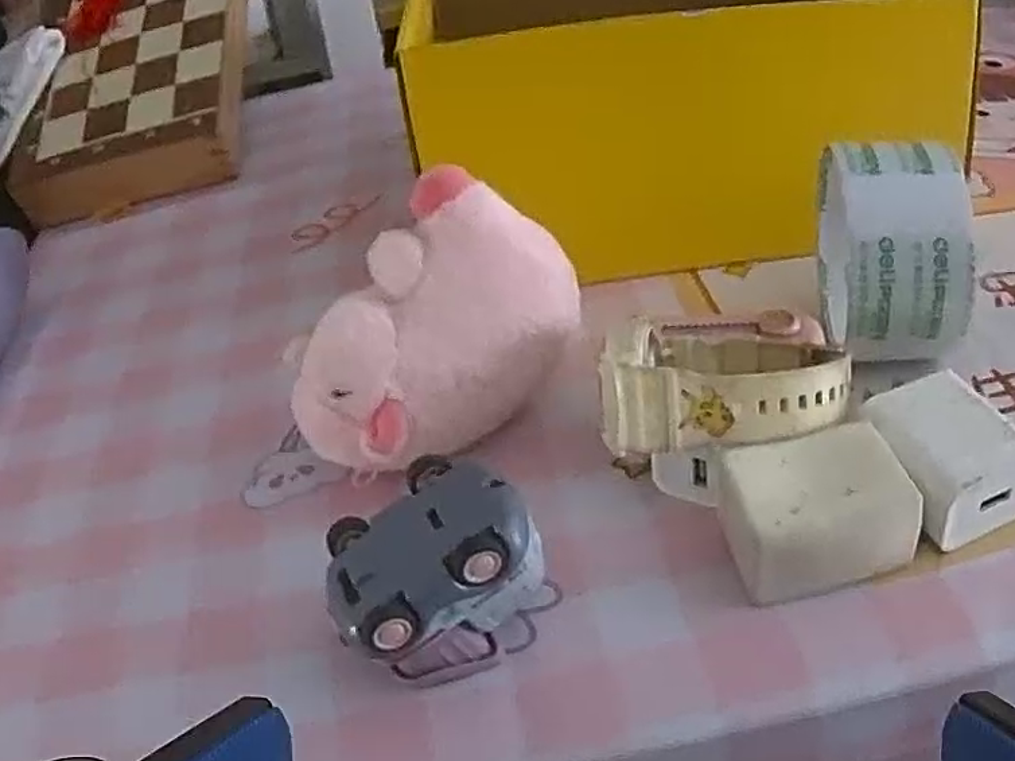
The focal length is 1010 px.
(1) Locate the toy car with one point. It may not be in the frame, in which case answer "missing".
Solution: (434, 560)
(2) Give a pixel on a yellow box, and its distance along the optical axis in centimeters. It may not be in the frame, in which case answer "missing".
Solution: (687, 123), 38.5 cm
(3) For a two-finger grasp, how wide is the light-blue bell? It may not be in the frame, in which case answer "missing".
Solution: missing
